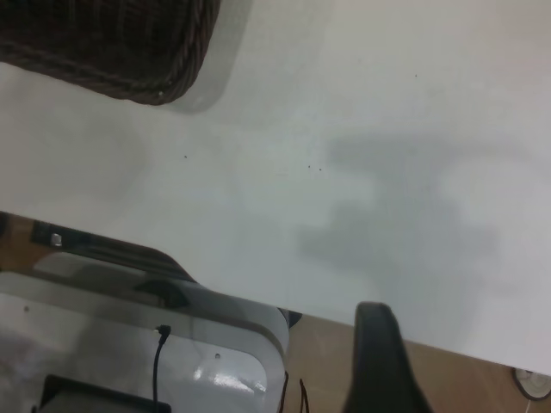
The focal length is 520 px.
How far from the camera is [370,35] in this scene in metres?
0.432

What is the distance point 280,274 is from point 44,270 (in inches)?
23.95

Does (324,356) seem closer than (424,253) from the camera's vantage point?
No

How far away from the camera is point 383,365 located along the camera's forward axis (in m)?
0.097

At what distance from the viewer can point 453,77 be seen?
0.431m

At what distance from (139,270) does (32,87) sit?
646 mm

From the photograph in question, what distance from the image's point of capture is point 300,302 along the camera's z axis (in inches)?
18.15

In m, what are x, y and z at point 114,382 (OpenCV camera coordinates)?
(-0.244, 0.269, 0.825)

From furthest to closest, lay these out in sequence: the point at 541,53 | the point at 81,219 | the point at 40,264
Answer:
the point at 40,264 → the point at 81,219 → the point at 541,53

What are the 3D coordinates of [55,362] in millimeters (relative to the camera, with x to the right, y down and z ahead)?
(-338, 239, 831)

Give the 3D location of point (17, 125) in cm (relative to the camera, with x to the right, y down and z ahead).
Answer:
(-22.2, -7.5, 46.3)

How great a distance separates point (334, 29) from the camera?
434 millimetres

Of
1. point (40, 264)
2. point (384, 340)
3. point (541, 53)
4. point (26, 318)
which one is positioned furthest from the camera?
point (40, 264)

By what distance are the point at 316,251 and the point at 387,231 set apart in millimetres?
63

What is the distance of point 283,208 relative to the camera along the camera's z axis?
1.487 ft

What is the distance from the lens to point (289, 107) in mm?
443

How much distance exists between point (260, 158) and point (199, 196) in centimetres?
6.3

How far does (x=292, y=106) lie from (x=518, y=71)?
184mm

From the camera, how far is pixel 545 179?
1.425 feet

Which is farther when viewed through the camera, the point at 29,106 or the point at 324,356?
the point at 324,356

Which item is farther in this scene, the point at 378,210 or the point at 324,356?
the point at 324,356

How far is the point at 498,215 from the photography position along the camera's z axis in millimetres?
440

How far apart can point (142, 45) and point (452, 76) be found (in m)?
0.253
